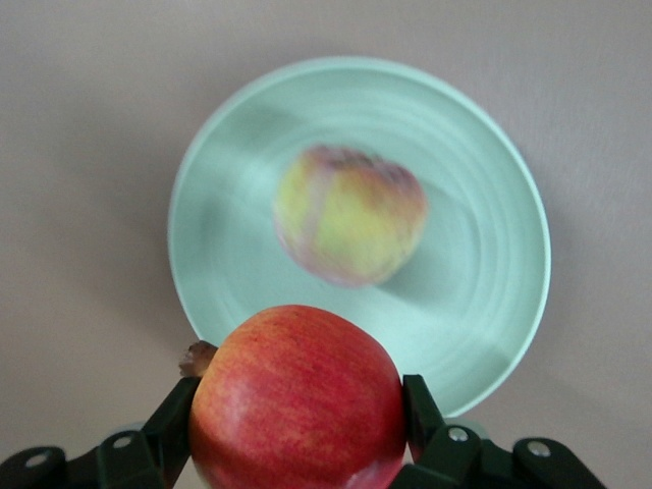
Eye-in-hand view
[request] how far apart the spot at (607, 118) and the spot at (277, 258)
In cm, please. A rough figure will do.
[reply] 20 centimeters
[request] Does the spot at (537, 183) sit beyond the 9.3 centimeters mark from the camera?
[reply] Yes
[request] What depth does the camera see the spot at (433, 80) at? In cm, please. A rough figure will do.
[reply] 22 centimeters
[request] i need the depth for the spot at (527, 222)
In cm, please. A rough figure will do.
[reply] 21 centimeters
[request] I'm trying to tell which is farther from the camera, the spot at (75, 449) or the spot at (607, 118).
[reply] The spot at (75, 449)
